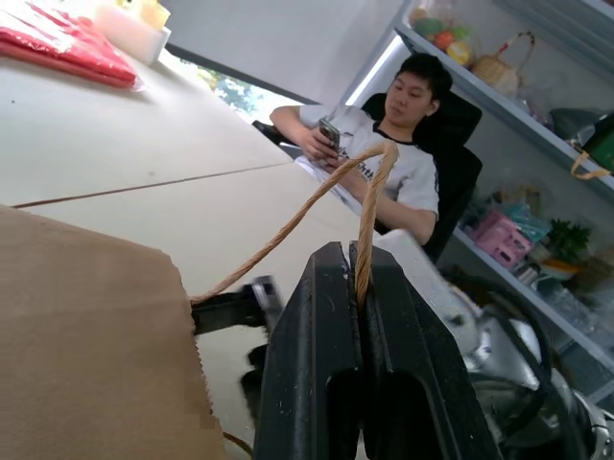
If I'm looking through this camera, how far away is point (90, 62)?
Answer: 45.1 centimetres from the camera.
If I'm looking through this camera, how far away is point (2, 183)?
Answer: 26.4 centimetres from the camera.
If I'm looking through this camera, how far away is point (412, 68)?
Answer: 104.5 centimetres from the camera.
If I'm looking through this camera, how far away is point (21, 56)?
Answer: 39.3 centimetres from the camera.
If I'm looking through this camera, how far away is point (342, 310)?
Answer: 6.5 centimetres from the camera.
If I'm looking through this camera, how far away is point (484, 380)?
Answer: 20.6 centimetres from the camera.
